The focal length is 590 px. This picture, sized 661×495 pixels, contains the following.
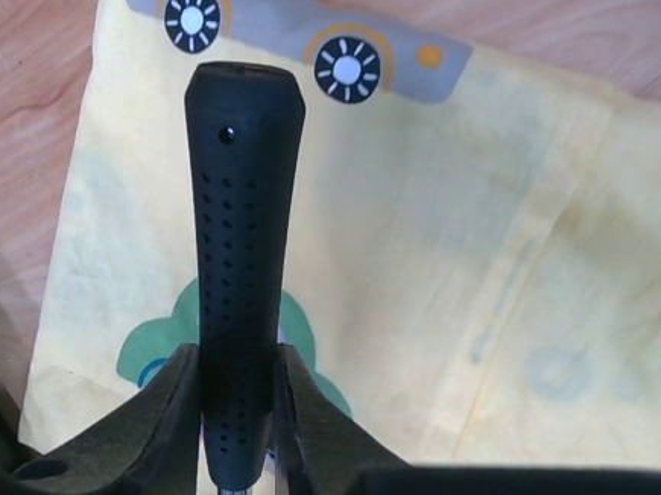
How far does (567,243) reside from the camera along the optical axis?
0.577 feet

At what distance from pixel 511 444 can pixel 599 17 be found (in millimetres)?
128

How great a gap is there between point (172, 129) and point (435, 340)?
10.6 centimetres

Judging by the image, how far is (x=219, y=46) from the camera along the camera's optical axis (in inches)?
6.89

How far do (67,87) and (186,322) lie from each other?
3.64 inches

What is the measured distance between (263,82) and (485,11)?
11.2 centimetres

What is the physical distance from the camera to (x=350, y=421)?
0.10 m

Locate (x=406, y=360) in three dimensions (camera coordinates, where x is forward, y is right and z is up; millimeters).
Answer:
(188, 24, -36)

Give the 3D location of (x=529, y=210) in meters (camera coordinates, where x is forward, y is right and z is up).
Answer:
(0.175, 0.056, 0.010)

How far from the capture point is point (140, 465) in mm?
72

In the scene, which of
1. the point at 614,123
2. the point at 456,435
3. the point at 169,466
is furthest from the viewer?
the point at 456,435

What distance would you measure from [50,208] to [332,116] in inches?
4.32

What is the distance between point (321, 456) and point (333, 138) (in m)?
0.11

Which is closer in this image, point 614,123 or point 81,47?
point 614,123

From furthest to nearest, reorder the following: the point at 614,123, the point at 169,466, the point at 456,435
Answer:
the point at 456,435
the point at 614,123
the point at 169,466

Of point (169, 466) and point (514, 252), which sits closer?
point (169, 466)

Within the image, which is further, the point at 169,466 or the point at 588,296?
the point at 588,296

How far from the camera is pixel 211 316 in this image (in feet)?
0.40

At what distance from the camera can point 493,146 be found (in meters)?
0.17

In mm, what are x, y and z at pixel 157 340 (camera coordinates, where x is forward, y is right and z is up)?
(198, -60, -32)

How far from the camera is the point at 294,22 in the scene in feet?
0.56

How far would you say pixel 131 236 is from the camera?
0.639 feet

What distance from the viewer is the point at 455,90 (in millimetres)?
169
